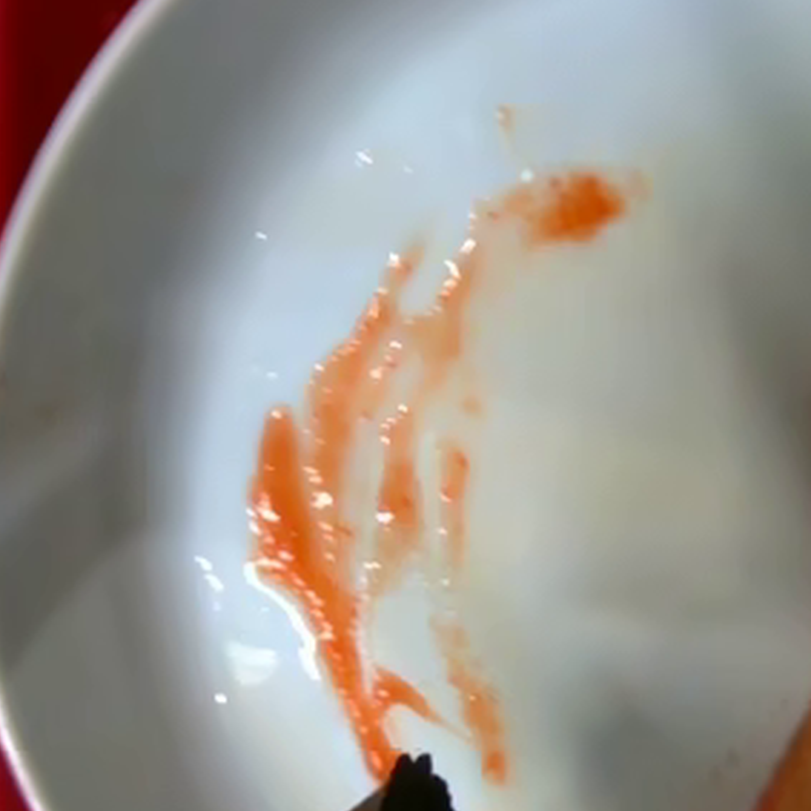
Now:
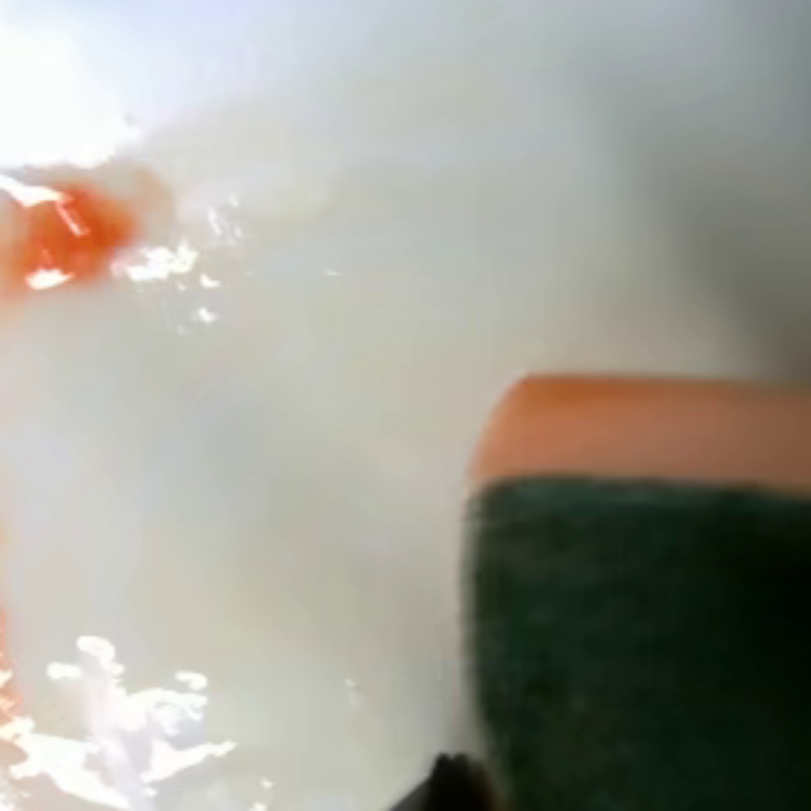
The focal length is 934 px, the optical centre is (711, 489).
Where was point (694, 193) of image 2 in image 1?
out of view
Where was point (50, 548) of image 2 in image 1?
[512, 425]
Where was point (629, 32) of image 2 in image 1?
out of view
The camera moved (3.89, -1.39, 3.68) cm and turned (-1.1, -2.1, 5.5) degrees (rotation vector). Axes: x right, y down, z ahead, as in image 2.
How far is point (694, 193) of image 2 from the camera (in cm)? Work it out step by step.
Match in image 1: out of view, so can't triangulate
Estimated depth ≈ 8.7 cm
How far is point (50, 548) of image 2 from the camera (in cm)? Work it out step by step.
Match in image 1: (512, 425)
Lens distortion: too large to triangulate
Estimated depth ≈ 8.6 cm
